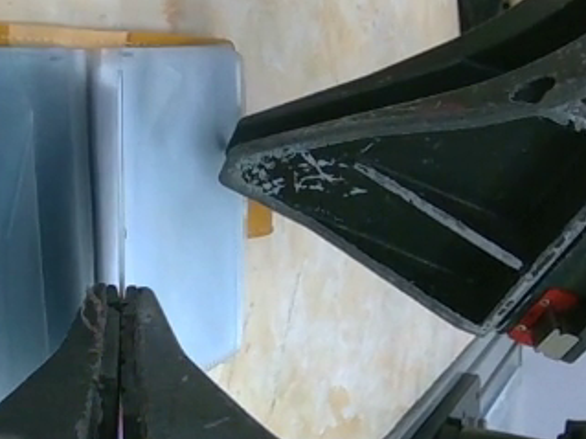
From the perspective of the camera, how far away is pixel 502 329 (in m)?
0.220

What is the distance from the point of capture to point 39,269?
0.175 metres

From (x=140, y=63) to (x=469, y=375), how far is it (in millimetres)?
458

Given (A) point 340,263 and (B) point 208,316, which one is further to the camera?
(A) point 340,263

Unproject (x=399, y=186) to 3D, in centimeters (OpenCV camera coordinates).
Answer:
(2.6, -0.9, 21.2)

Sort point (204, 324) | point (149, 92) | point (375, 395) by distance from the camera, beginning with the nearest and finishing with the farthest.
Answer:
point (149, 92)
point (204, 324)
point (375, 395)

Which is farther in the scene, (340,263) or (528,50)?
(340,263)

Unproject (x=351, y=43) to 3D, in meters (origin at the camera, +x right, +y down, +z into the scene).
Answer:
(0.024, -0.079, 0.366)

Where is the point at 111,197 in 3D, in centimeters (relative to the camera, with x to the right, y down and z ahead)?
(-4.6, -0.6, 19.5)

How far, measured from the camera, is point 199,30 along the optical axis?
9.66 inches

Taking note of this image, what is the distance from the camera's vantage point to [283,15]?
300mm

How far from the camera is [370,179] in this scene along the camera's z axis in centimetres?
21.4

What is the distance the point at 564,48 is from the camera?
0.635 ft

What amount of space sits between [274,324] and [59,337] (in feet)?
0.443

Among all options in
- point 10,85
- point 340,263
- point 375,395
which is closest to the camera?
point 10,85

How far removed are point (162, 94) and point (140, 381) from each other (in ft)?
0.417

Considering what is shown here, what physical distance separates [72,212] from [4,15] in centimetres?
4.9

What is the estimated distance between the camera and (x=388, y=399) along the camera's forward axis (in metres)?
0.446

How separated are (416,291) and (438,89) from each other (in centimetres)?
5.3

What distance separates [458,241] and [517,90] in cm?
4.4

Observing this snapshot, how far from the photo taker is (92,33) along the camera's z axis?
19.6 centimetres

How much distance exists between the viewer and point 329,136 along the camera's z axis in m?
0.208

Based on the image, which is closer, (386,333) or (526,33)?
(526,33)
